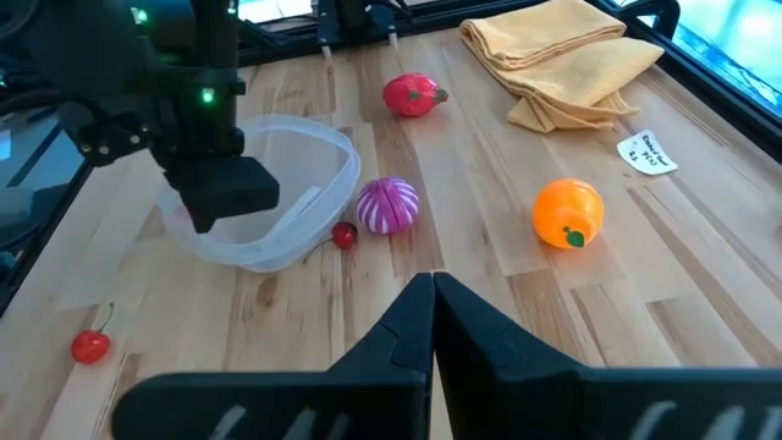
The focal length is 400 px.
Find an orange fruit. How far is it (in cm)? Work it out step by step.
Location: (568, 213)
Edge pixels: (533, 213), (604, 213)
Apparent size = 604 − 533 = 71 px
Physical size ≈ 5.3 cm
Depth = focal length × physical size / apparent size = 400 × 5.3 / 71 = 29.9 cm
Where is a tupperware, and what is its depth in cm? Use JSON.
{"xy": [320, 165], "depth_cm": 32.2}
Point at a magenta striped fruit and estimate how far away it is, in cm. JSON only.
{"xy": [387, 204], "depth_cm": 34.9}
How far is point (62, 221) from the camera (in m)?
0.429
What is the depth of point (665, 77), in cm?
48.1
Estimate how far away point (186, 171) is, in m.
0.256
